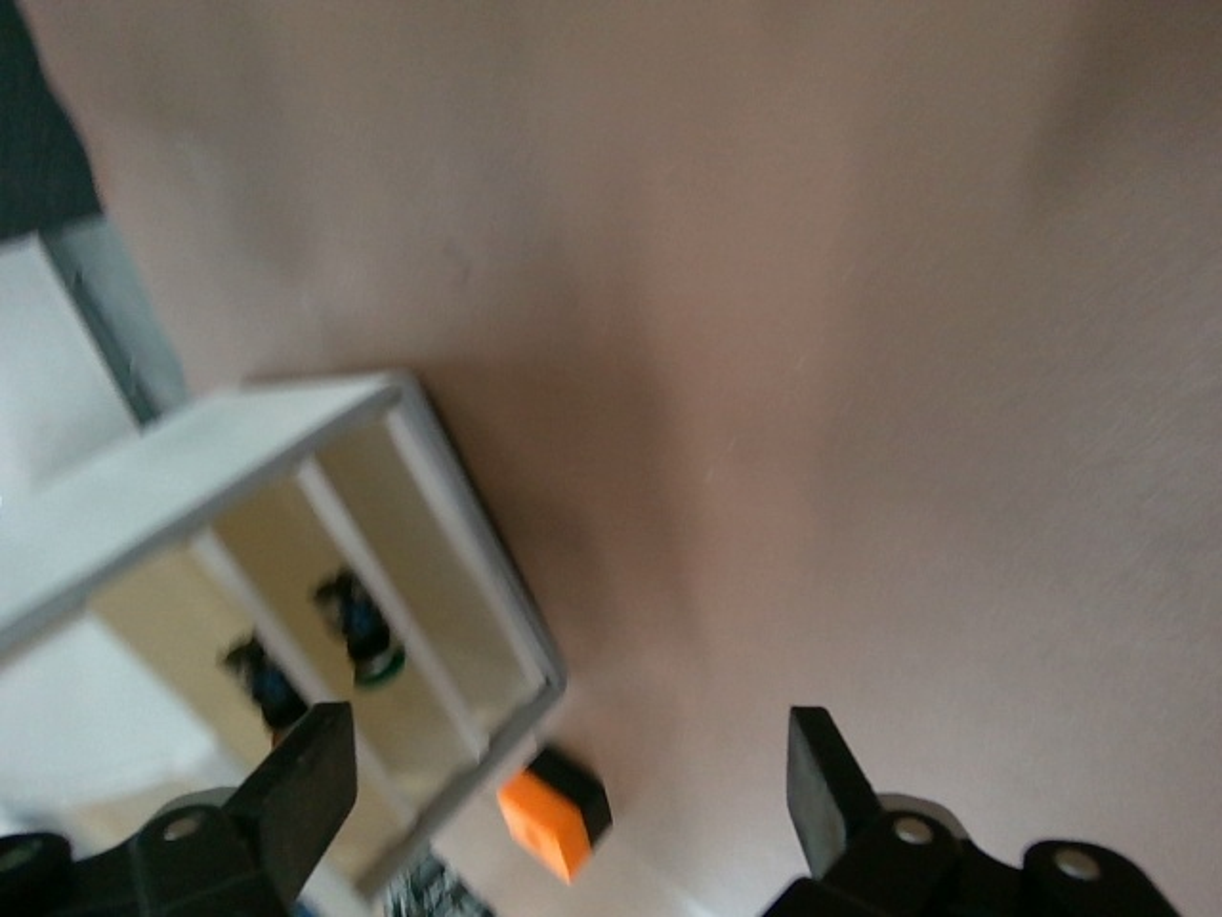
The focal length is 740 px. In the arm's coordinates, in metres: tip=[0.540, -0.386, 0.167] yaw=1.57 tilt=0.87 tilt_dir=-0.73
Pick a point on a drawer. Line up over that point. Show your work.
Drawer: at (466, 575)
Spot straight below the gripper: (881, 392)
Error right in the image ≈ -0.248 m
Error up in the image ≈ -0.249 m
Image right, in the arm's axes = (cos(yaw), sin(yaw)) = (cos(1.57), sin(1.57)) = (0.001, 1.000)
Image up, in the arm's axes = (-sin(yaw), cos(yaw)) = (-1.000, 0.001)
Move = error right × image right + error up × image up = -0.248 × (0.001, 1.000) + (-0.249) × (-1.000, 0.001) = (0.249, -0.248) m
New position = tip + move = (0.540, -0.386) + (0.249, -0.248) = (0.789, -0.634) m
Distance to move = √(0.249² + (-0.248)²) = 0.351 m
Lined up before moving (within 0.02 m)? 0.351 ≥ 0.02, so no
